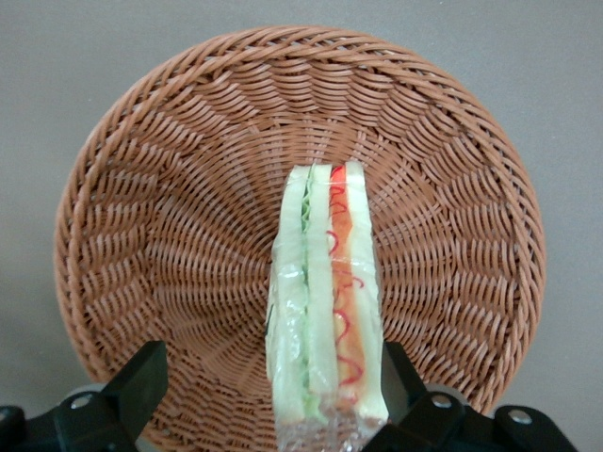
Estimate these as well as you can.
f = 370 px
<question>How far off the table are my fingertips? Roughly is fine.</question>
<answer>0.11 metres</answer>
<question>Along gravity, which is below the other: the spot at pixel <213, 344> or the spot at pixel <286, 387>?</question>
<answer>the spot at pixel <213, 344></answer>
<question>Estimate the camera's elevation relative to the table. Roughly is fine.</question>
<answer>0.26 metres</answer>
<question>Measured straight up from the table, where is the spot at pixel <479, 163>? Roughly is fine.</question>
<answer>0.05 metres</answer>
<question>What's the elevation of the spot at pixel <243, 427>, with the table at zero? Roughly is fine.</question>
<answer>0.03 metres</answer>
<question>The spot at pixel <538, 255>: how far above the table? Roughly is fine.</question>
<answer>0.06 metres</answer>
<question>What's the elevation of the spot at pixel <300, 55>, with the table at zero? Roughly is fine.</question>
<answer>0.05 metres</answer>
